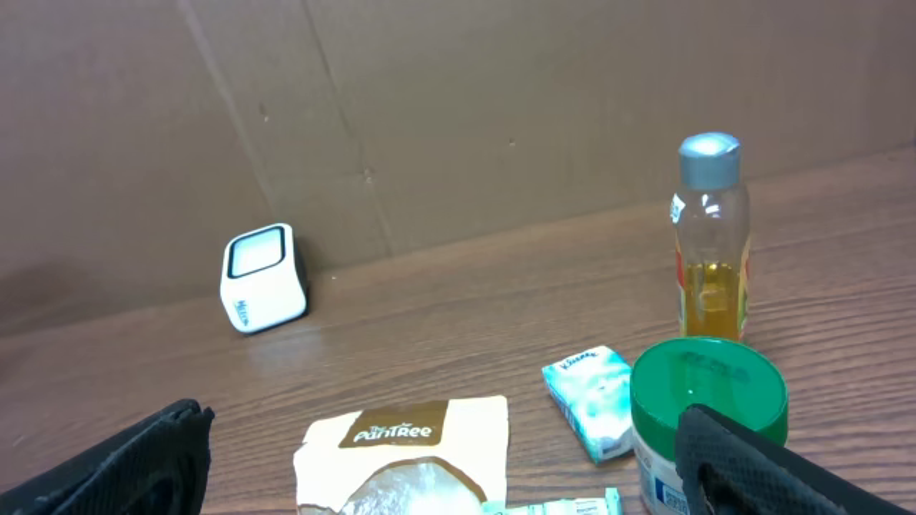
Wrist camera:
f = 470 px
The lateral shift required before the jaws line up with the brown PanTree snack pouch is 3.1 cm left.
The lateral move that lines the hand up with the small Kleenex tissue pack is 8.8 cm right.
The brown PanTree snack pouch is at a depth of 28.7 cm.
